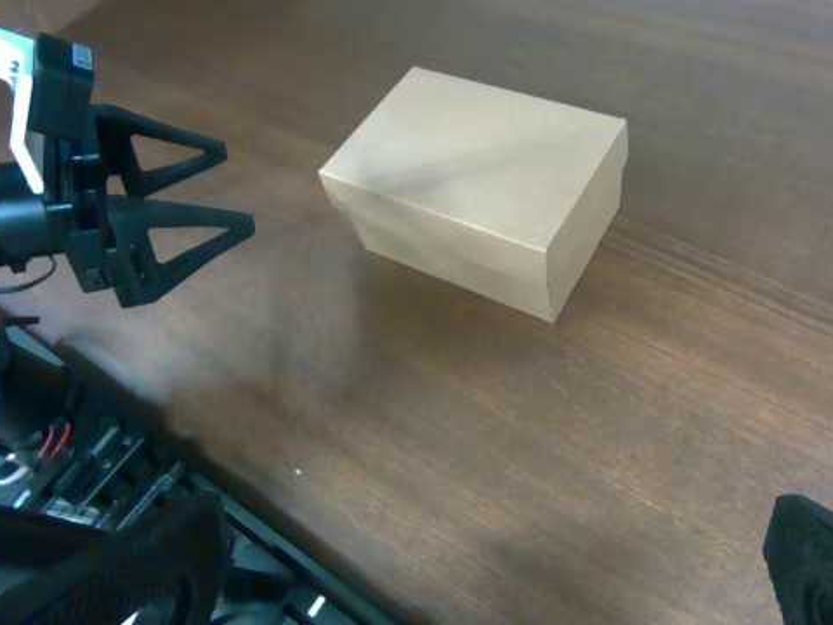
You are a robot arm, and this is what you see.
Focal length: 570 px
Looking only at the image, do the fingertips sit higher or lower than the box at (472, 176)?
Lower

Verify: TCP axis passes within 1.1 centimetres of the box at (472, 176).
Nope

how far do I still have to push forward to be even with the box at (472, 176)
About 0.34 metres

